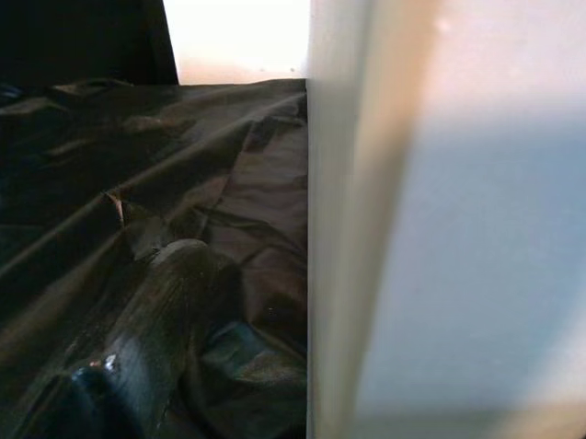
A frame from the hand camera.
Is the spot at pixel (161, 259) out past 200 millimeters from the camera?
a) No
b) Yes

a

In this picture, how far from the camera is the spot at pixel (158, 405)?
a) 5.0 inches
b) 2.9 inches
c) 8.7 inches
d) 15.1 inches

b

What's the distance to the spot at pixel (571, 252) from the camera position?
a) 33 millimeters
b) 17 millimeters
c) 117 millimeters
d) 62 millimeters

d

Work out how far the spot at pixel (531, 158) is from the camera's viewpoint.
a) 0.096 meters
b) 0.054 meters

b

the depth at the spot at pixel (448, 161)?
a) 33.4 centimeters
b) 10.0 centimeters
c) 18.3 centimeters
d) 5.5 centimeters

d

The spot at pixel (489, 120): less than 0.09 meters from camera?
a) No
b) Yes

b

